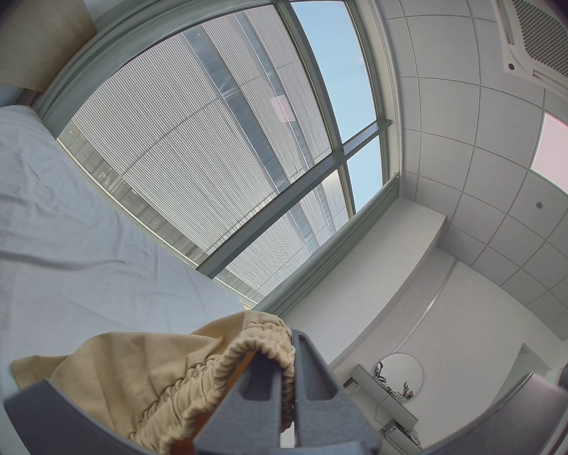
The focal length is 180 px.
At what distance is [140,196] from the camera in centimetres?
89.8

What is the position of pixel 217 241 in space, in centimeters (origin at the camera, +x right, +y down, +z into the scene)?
(-54.5, 10.6, 138.0)

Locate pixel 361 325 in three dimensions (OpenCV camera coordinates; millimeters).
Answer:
(832, 1039, 1627)

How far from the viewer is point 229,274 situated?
1478 millimetres

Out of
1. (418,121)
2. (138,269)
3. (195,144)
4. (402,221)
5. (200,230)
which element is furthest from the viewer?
(402,221)

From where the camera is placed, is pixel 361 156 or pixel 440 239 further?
pixel 440 239

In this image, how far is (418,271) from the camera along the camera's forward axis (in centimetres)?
208.0

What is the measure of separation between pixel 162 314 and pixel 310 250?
5.404ft

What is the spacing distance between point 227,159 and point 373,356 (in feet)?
9.196

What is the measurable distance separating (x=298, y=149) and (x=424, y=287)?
103.10 inches

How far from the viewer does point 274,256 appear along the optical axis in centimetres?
170.1

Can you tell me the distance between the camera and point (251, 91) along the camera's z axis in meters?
1.046

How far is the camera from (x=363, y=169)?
202.8 centimetres

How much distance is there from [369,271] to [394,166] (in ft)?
5.113

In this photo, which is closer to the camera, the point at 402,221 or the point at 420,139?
the point at 420,139

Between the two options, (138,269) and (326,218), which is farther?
(326,218)

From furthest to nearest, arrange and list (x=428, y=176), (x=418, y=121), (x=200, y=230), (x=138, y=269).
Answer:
(x=428, y=176) > (x=418, y=121) > (x=200, y=230) > (x=138, y=269)

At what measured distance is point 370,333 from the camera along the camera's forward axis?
2039 mm

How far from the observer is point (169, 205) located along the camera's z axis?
1.041 m

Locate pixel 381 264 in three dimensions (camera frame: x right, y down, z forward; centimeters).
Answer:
(120.2, 44.4, 197.9)

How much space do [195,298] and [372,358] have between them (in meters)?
2.385

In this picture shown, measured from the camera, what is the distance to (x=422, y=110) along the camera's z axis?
1400mm

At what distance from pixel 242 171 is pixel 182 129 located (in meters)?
0.506
